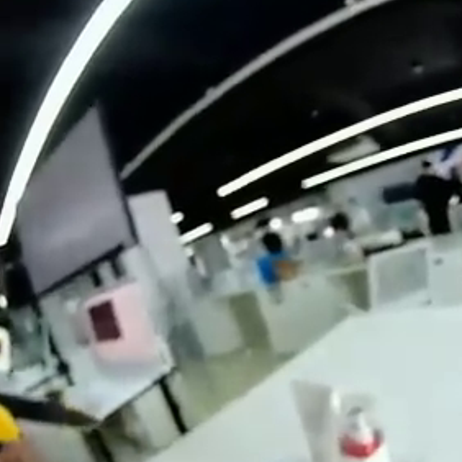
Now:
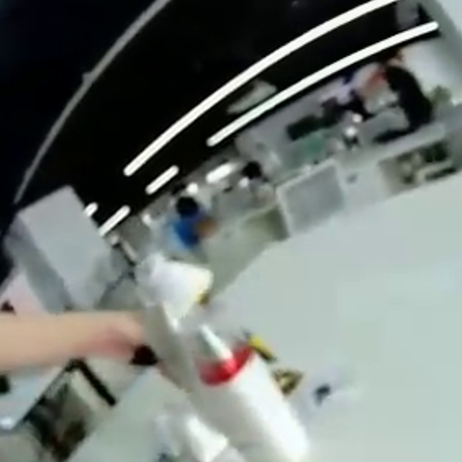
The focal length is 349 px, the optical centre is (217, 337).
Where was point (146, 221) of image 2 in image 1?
[224, 243]
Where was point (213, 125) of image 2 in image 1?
[312, 168]
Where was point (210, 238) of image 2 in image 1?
[289, 282]
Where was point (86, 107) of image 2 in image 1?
[198, 120]
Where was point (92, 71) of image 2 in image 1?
[217, 87]
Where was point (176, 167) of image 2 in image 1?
[266, 200]
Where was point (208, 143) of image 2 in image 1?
[303, 184]
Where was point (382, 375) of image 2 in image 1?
out of view
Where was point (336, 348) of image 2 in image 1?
[419, 437]
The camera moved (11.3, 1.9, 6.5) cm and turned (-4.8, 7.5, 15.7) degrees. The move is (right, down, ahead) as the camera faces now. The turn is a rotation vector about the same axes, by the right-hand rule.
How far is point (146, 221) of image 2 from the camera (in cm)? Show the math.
Match in image 1: (224, 243)
Lens distortion: too large to triangulate
Estimated depth: about 506.4 cm
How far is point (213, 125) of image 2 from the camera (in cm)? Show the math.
Match in image 1: (312, 168)
Lens distortion: too large to triangulate
Estimated depth: about 461.6 cm
